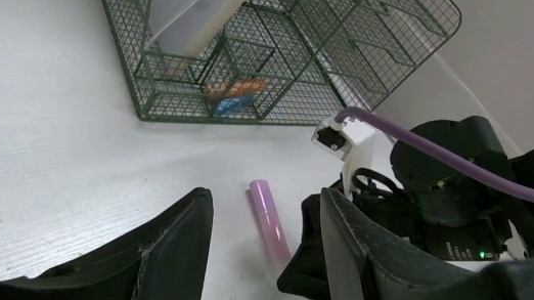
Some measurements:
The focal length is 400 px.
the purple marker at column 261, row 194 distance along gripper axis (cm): 16.9
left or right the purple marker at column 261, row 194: left
